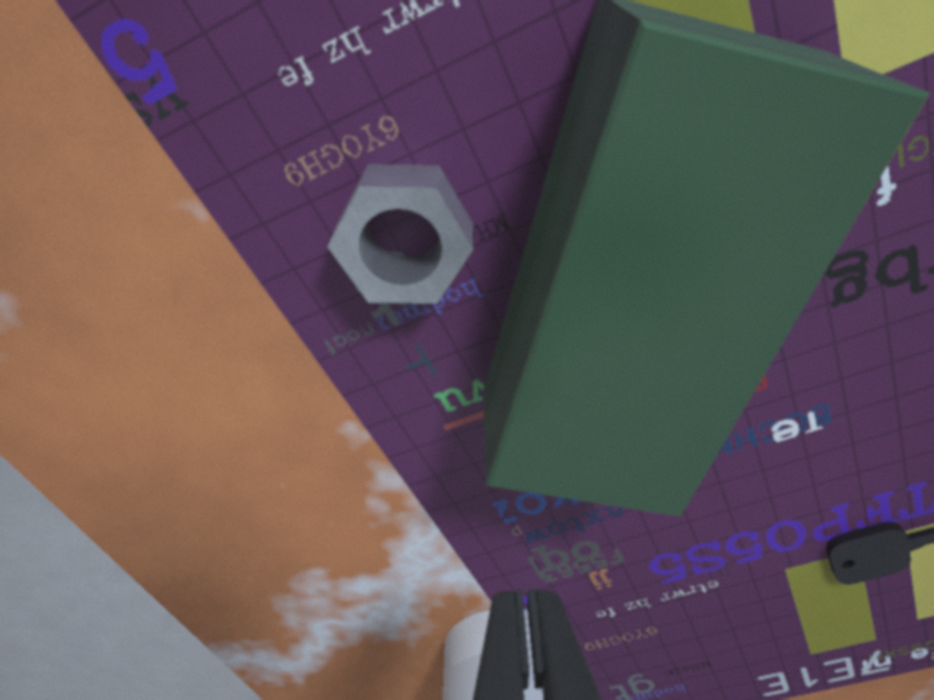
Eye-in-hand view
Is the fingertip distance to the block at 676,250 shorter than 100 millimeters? yes
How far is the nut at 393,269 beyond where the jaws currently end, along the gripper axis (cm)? 5.7 centimeters
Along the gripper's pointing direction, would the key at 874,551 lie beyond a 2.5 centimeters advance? yes
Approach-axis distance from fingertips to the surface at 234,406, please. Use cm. 6.5 centimeters
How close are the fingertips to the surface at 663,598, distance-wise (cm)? 12.3 centimeters
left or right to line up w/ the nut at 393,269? left
